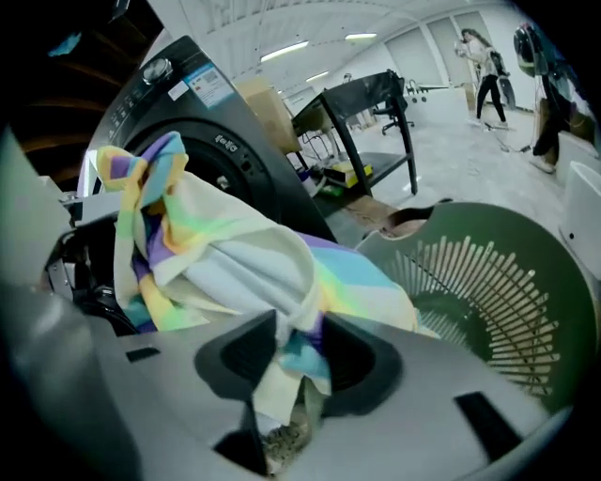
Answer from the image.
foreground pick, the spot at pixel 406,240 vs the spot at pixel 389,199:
the spot at pixel 406,240
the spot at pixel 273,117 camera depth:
67.6 cm
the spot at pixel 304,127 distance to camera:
85.4 cm
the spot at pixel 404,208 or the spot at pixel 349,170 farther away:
the spot at pixel 404,208
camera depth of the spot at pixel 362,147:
210.4 cm
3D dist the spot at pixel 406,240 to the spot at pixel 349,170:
67.1 cm
